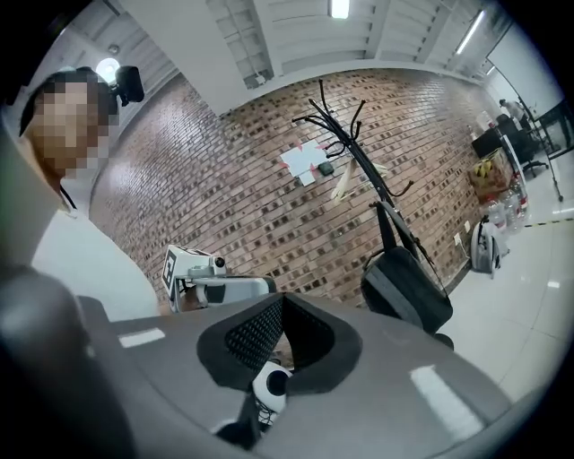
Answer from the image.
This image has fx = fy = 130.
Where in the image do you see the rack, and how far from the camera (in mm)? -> (360, 160), 541 millimeters
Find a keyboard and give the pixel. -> no keyboard in view
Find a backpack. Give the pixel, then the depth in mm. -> (408, 288), 378 millimeters
